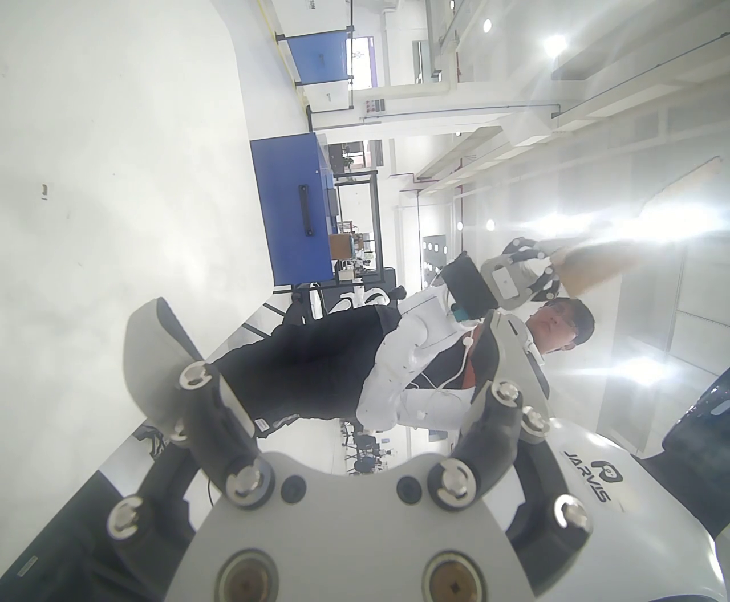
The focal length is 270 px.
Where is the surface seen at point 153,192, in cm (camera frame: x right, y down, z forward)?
(-22.9, -12.2, 29.9)

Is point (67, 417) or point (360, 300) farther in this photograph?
point (360, 300)

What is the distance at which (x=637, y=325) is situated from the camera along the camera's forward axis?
3552mm

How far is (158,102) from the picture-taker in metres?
0.32

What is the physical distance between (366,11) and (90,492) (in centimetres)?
742.4

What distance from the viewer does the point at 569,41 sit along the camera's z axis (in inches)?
145.46

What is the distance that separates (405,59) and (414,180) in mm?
2730

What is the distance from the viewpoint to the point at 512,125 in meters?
5.02

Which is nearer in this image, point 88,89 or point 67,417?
point 67,417

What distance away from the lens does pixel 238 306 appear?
1.623 feet

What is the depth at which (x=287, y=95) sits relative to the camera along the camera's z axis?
164.89 inches

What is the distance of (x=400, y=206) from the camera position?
7424mm

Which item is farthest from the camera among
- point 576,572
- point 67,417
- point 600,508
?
point 600,508

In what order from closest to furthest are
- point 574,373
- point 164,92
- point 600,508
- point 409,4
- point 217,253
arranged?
point 600,508 → point 164,92 → point 217,253 → point 574,373 → point 409,4

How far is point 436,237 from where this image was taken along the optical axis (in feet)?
24.86

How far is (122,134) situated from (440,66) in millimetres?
6937

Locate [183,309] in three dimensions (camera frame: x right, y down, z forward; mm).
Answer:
(-215, 10, 336)

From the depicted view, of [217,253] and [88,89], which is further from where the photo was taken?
[217,253]

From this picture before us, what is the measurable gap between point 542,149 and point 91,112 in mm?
6954

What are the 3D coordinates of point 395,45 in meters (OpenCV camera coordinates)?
(0.830, -5.177, 5.267)

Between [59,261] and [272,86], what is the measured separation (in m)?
4.34

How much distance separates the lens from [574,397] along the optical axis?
431.5 cm

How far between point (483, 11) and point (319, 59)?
3.08 metres
